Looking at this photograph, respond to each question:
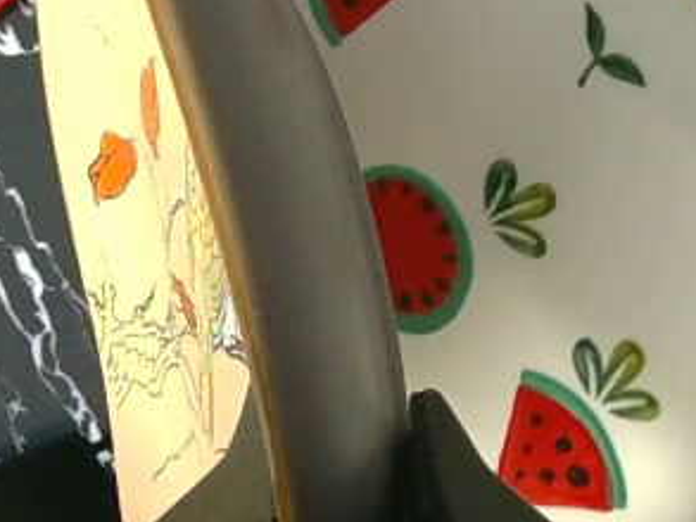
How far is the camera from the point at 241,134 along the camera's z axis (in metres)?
0.090

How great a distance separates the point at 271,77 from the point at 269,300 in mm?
26

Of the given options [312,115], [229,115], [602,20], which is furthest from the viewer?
[602,20]

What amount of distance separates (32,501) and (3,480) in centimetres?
1.2

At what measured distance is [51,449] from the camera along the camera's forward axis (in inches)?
12.74

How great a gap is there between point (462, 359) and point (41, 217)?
191mm

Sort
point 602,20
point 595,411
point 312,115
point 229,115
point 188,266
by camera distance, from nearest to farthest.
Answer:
point 229,115, point 312,115, point 602,20, point 595,411, point 188,266

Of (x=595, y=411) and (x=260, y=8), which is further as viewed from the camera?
(x=595, y=411)

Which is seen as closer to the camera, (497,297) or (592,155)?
(592,155)

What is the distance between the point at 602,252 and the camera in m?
0.188

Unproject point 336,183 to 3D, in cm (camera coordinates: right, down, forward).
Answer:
(-0.1, -0.9, 11.3)

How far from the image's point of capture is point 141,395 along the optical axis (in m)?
0.255

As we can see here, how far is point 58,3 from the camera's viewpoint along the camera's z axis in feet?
0.716

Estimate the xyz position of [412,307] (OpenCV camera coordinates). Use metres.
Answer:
(0.016, 0.011, 0.224)

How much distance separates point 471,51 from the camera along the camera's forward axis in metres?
0.193

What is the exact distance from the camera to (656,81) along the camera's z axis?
0.169m

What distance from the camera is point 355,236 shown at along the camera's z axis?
11.4cm

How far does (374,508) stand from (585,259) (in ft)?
0.339

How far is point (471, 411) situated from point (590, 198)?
6.2 centimetres

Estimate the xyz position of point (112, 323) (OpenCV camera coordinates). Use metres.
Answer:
(-0.065, 0.018, 0.260)

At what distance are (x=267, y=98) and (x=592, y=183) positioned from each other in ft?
0.340

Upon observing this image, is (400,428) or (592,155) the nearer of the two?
(400,428)

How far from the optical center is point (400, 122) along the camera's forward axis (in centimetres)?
21.0
